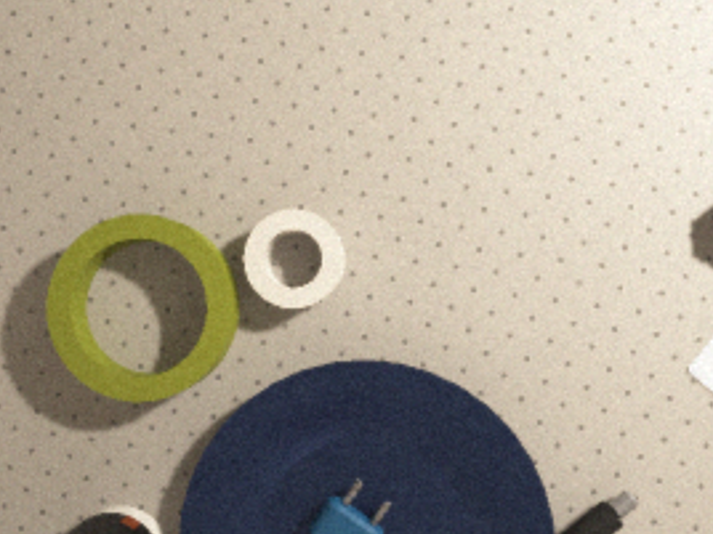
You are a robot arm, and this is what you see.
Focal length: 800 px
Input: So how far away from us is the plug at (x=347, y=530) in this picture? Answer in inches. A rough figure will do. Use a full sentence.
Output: Looking through the camera, the plug at (x=347, y=530) is about 17 in away.
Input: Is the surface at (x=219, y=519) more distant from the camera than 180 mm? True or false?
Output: true
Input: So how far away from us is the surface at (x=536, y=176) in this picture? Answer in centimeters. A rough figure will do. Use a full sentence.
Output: The camera is separated from the surface at (x=536, y=176) by 45 cm.
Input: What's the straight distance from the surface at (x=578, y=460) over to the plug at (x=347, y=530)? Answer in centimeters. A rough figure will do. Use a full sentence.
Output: The direct distance between the surface at (x=578, y=460) and the plug at (x=347, y=530) works out to 13 cm.
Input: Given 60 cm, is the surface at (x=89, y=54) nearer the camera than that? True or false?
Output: true
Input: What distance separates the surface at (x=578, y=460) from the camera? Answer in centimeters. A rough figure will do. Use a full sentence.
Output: The z-distance from the camera to the surface at (x=578, y=460) is 45 cm.
